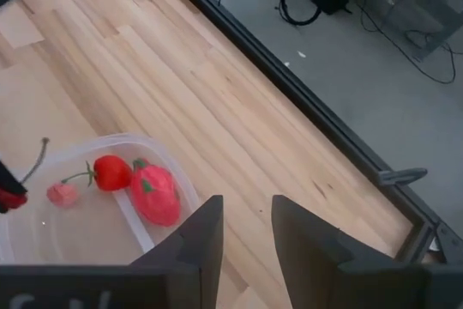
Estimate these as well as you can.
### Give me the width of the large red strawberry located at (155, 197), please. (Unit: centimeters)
Best guess: 4.5cm.

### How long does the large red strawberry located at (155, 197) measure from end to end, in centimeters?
6.7cm.

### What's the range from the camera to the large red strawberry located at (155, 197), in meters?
Roughly 0.276m.

